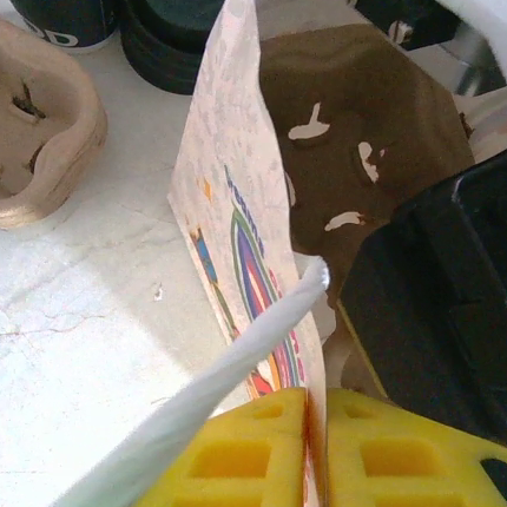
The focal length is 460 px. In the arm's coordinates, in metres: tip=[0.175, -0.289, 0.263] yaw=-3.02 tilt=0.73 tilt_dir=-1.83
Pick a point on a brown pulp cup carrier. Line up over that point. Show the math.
Brown pulp cup carrier: pixel (22, 113)
Spot straight below the gripper: (199, 361)
Offset right in the image: about -0.118 m
Offset up in the image: about 0.152 m
Image right, in the arm's axes = (cos(yaw), sin(yaw)) = (cos(-3.02), sin(-3.02)) = (-0.993, -0.121)
Image up, in the arm's axes = (-sin(yaw), cos(yaw)) = (0.121, -0.993)
Move = offset right * image right + offset up * image up = -0.118 * (-0.993, -0.121) + 0.152 * (0.121, -0.993) = (0.136, -0.137) m
Goal = tip + move = (0.175, -0.289) + (0.136, -0.137) = (0.311, -0.426) m
Length of the move = sqrt(0.136^2 + (-0.137)^2) = 0.193 m
Lined up to begin with (within 0.02 m)? 0.193 >= 0.02, so no
